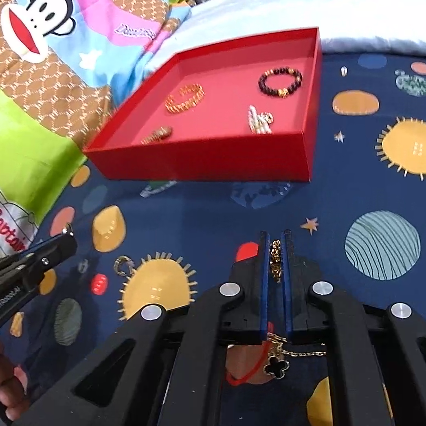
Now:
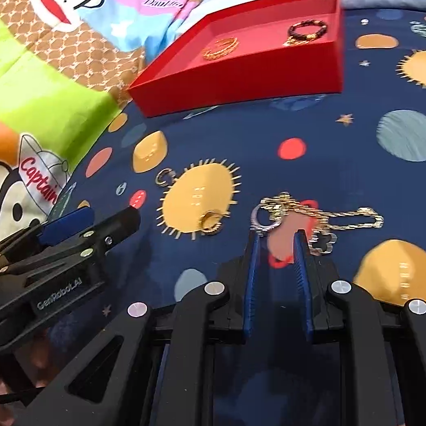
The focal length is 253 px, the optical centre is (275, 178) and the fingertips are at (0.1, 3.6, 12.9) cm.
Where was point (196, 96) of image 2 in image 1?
[153, 171]
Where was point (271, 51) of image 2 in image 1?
[233, 138]
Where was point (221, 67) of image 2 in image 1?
[178, 146]
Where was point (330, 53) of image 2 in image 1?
[297, 144]
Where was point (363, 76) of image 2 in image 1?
[337, 157]
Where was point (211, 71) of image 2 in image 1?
[167, 149]
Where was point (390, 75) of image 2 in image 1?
[367, 157]
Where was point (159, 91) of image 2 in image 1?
[114, 158]
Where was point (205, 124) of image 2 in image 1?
[162, 206]
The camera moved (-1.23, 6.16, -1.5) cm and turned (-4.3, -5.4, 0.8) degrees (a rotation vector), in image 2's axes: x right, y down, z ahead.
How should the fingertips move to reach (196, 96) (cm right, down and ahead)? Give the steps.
Match in image 1: (153, 171)
Lens distortion: too large to triangulate
Depth ≈ 24.1 cm
Right of the camera ≈ -8.1 cm
Down from the camera ≈ -8.4 cm
Offset = (right, down, depth) - fingertips = (-8.1, -8.4, 24.1) - (0.1, 3.6, 12.9) = (-8.2, -12.0, 11.2) cm
If I closed now, would that point be between the fingertips? no
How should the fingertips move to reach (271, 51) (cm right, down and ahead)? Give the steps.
Match in image 1: (233, 138)
Lens distortion: too large to triangulate
Depth ≈ 18.2 cm
Right of the camera ≈ -0.3 cm
Down from the camera ≈ -10.0 cm
Offset = (right, down, depth) - fingertips = (-0.3, -10.0, 18.2) - (0.1, 3.6, 12.9) = (-0.4, -13.6, 5.3) cm
If I closed now, would that point be between the fingertips? no
